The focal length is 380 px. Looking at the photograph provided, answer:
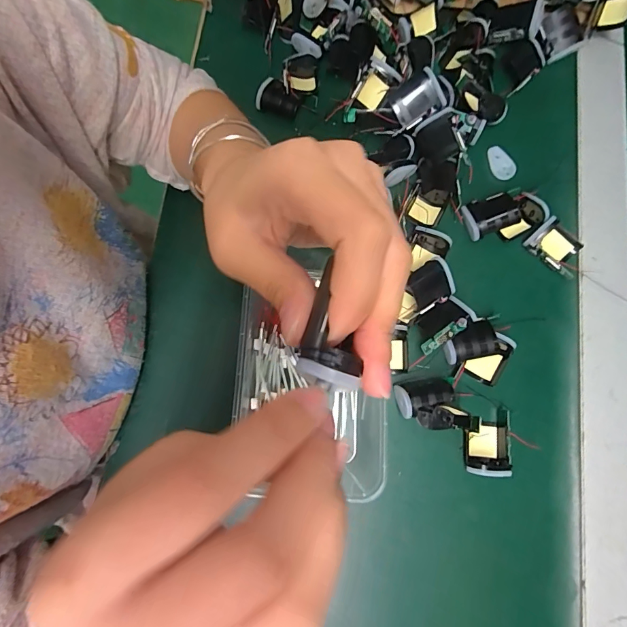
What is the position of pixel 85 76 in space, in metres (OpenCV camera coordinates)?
(-0.134, -0.139, 0.224)

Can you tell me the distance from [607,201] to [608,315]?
0.112 meters

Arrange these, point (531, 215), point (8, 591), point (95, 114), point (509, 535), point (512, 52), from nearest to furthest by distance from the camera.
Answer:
point (8, 591)
point (95, 114)
point (509, 535)
point (531, 215)
point (512, 52)

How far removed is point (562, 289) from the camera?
34.5 centimetres

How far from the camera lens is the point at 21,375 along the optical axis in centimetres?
21.7

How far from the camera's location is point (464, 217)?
1.150 ft

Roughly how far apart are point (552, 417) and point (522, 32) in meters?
0.364

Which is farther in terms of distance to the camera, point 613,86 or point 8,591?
point 613,86

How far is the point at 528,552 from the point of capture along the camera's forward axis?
305 millimetres

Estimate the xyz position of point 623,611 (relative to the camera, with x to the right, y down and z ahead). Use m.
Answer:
(0.242, 0.232, 0.297)

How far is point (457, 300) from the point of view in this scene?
0.327 m

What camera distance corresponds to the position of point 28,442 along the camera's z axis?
22.8cm

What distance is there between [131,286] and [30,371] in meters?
0.103

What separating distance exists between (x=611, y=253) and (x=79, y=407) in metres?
0.460

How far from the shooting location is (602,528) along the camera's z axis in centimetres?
31.0

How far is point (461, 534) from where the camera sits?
313 mm

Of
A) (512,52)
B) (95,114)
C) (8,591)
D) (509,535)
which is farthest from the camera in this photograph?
(512,52)

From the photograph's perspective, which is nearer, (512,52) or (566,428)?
(566,428)

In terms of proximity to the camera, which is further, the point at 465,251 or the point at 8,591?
the point at 465,251

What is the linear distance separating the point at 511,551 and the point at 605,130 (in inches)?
15.67

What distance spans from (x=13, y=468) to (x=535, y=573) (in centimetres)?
37.6

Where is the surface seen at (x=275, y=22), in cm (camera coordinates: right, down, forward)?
(-3.8, -29.2, 38.1)

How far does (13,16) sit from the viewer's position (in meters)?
0.184
